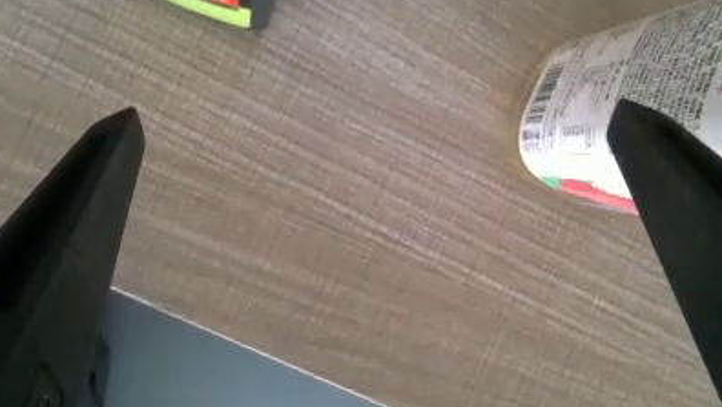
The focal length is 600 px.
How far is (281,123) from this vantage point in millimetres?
227

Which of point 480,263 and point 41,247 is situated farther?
point 480,263

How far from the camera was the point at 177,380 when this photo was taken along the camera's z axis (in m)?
0.957

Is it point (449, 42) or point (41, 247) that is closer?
point (41, 247)

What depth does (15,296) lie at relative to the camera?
0.244 ft

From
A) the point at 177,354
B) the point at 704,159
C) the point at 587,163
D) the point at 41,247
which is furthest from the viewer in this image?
the point at 177,354

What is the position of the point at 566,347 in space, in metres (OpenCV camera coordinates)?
(0.087, 0.061, 0.264)

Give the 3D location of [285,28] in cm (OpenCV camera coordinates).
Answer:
(-3.0, -6.8, 22.4)

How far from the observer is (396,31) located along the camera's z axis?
234 millimetres

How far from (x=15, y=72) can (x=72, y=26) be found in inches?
1.04

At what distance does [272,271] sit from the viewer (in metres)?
0.232

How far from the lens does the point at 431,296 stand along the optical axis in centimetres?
24.8

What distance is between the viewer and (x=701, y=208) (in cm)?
9.9

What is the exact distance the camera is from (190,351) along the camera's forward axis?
95.9 cm

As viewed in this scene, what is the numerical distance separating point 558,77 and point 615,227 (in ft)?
0.264

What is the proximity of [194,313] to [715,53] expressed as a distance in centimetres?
18.8

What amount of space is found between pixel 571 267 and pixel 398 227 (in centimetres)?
8.0

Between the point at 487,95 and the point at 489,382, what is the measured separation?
12.0cm

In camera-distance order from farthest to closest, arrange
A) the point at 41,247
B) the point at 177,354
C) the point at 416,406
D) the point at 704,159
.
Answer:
the point at 177,354, the point at 416,406, the point at 704,159, the point at 41,247

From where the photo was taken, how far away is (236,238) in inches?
8.96

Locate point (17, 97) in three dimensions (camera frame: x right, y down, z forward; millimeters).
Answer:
(-126, -39, 205)

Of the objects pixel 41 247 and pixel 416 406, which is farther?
pixel 416 406

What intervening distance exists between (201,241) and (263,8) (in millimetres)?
92
